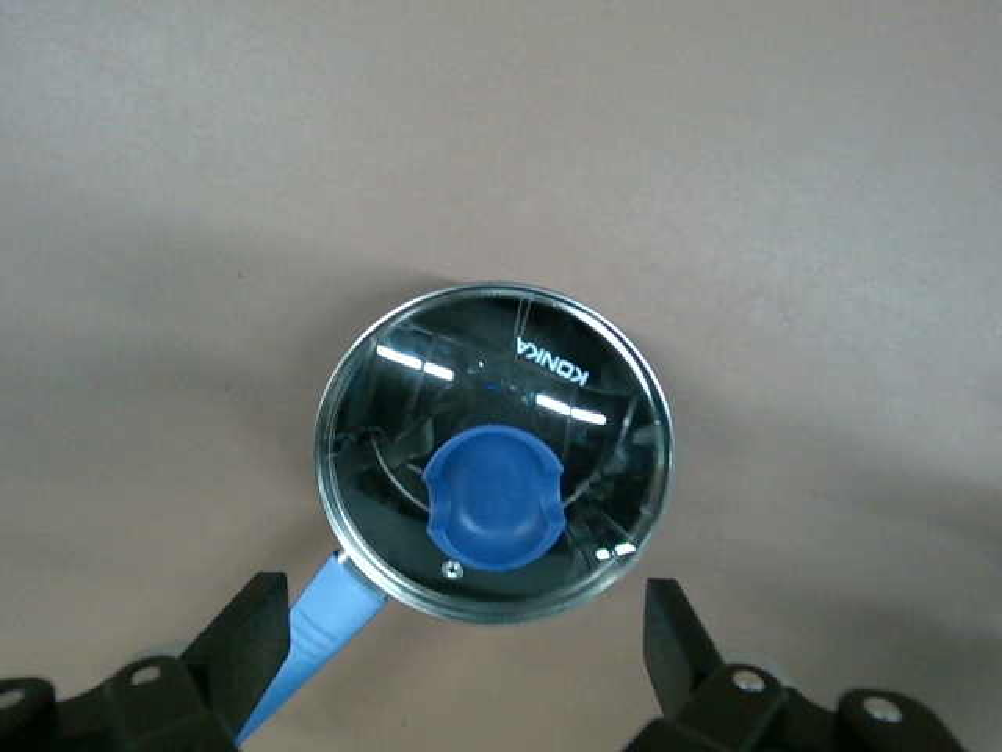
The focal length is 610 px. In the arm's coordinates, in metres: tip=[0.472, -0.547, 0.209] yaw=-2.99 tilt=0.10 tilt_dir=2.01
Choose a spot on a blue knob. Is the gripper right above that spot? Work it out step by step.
Blue knob: pixel (492, 478)
Spot straight below the gripper: (474, 497)
Gap right in the image ≈ 0.007 m
Gap up in the image ≈ 0.008 m
Image right, in the arm's axes = (cos(yaw), sin(yaw)) = (cos(-2.99), sin(-2.99)) = (-0.989, -0.151)
Image up, in the arm's axes = (-sin(yaw), cos(yaw)) = (0.151, -0.989)
Move = gap right · image right + gap up · image up = 0.007 · (-0.989, -0.151) + 0.008 · (0.151, -0.989) = (-0.006, -0.009) m
Goal = tip + move = (0.472, -0.547) + (-0.006, -0.009) = (0.466, -0.556) m
Length of the move = √((-0.006)² + (-0.009)²) = 0.011 m
Lined up (within 0.02 m)? 0.011 < 0.02, so yes
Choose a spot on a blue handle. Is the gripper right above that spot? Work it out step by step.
Blue handle: pixel (335, 603)
Spot straight below the gripper: (474, 497)
Gap right in the image ≈ -0.073 m
Gap up in the image ≈ -0.074 m
Image right, in the arm's axes = (cos(yaw), sin(yaw)) = (cos(-2.99), sin(-2.99)) = (-0.989, -0.151)
Image up, in the arm's axes = (-sin(yaw), cos(yaw)) = (0.151, -0.989)
Move = gap right · image right + gap up · image up = -0.073 · (-0.989, -0.151) + (-0.074) · (0.151, -0.989) = (0.061, 0.084) m
Goal = tip + move = (0.472, -0.547) + (0.061, 0.084) = (0.533, -0.463) m
Length of the move = √(0.061² + 0.084²) = 0.104 m
Lined up (within 0.02 m)? 0.104 ≥ 0.02, so no
